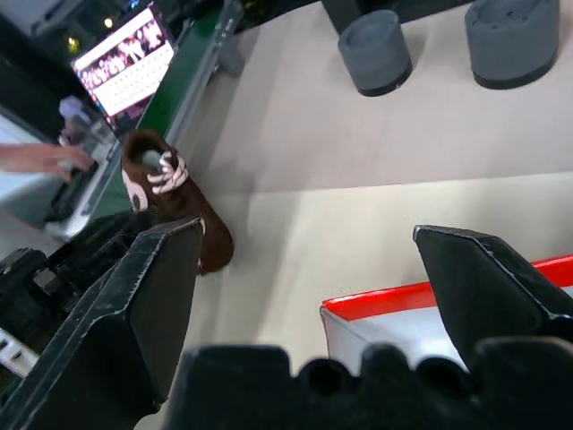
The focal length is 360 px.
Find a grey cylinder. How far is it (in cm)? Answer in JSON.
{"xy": [372, 48], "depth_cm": 31.4}
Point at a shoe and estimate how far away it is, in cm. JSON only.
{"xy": [158, 183], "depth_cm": 30.9}
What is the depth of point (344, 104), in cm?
36.0
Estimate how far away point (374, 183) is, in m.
0.29
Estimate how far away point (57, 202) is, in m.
0.86
